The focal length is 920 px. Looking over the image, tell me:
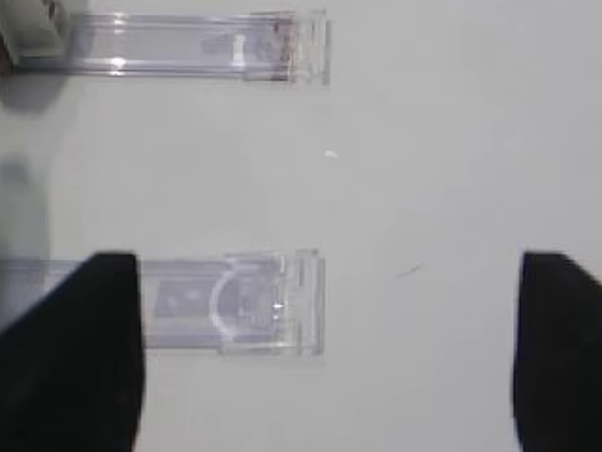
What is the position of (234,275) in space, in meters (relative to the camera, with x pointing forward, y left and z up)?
(0.356, 0.025, -0.019)

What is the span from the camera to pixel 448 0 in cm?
42.6

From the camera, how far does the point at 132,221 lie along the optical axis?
1.211 ft

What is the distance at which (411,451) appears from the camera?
0.321 m

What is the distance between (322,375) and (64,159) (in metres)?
0.143

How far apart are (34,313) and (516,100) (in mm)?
324

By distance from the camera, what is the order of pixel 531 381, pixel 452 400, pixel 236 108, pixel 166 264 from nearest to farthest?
pixel 531 381, pixel 452 400, pixel 166 264, pixel 236 108

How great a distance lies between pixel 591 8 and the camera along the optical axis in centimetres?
42.1

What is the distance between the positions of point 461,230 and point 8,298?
0.174 metres

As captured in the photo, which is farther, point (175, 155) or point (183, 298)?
point (175, 155)

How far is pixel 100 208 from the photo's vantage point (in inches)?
14.67

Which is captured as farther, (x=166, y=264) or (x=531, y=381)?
(x=166, y=264)

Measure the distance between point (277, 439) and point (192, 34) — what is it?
190mm

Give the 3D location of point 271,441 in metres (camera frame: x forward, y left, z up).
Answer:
(0.324, 0.010, -0.072)

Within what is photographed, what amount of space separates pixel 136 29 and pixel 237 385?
0.179 m

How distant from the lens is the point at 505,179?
0.374 metres

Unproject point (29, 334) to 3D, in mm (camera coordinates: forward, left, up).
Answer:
(97, 28, -11)

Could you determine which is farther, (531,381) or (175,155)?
(175,155)

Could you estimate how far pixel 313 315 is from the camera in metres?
0.346

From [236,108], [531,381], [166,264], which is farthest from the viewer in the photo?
[236,108]

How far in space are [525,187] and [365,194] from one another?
0.215 ft

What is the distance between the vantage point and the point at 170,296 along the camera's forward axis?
1.154ft

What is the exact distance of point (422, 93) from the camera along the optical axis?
1.307 feet
